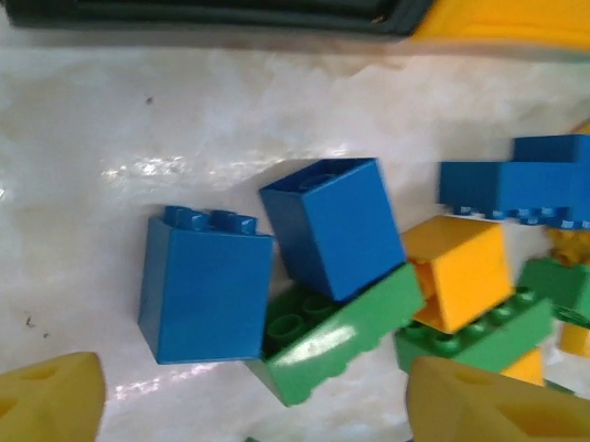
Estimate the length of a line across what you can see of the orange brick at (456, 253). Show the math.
Actual span ≈ 4.6 cm
Opposite edges: (450, 216), (468, 323)
Span in pixels = √((468 − 450)² + (323 − 216)²) = 109 px
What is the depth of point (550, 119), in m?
0.225
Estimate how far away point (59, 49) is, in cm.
12.9
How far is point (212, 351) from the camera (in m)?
0.128
